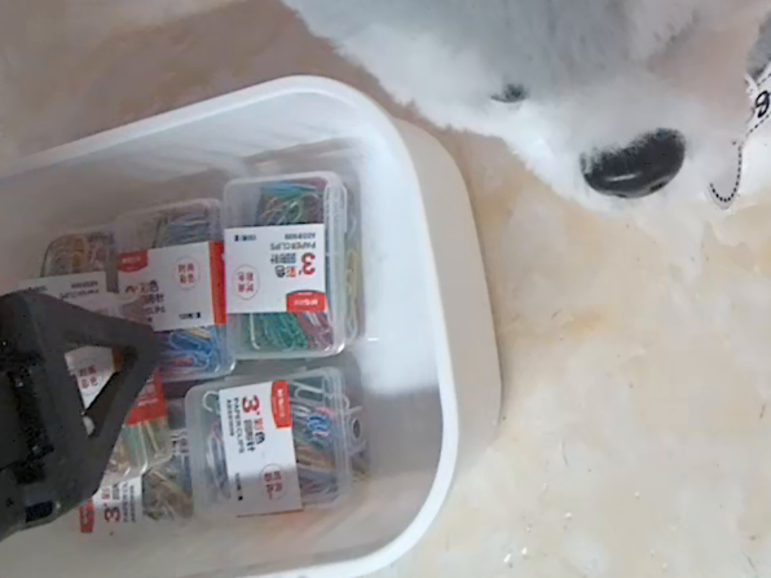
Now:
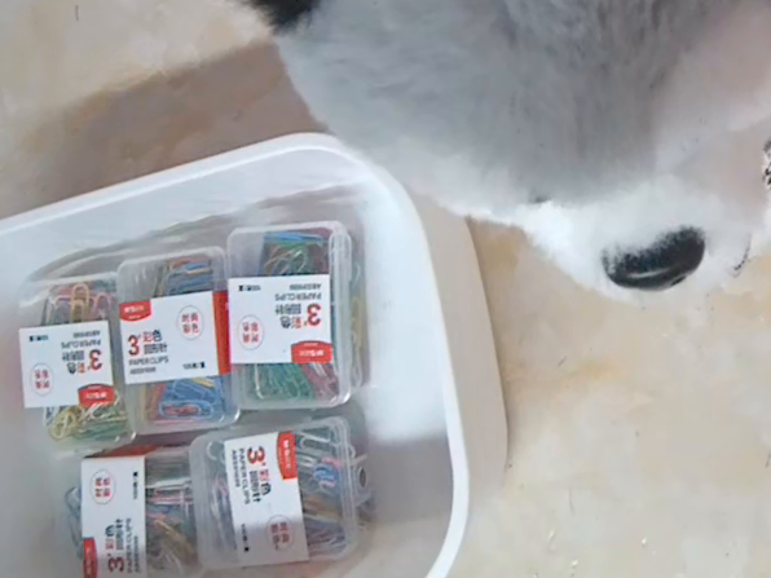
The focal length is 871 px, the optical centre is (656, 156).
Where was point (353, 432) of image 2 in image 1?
[347, 383]
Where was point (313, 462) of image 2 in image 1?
[307, 411]
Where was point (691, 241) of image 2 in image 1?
[670, 143]
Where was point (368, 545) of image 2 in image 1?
[361, 495]
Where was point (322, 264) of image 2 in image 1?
[317, 215]
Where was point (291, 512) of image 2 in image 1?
[285, 461]
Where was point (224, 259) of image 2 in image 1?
[221, 210]
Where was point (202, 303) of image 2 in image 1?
[198, 253]
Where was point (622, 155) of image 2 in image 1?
[594, 37]
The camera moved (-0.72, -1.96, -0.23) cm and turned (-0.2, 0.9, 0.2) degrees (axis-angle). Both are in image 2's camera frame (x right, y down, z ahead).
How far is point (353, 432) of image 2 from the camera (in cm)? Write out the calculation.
Match in image 1: (347, 383)
Lens distortion: small, but non-square pixels can throw off triangulation
Estimated depth ≈ 37.0 cm
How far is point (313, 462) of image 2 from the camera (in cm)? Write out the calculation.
Match in image 1: (307, 411)
Lens distortion: small, but non-square pixels can throw off triangulation
Estimated depth ≈ 35.0 cm
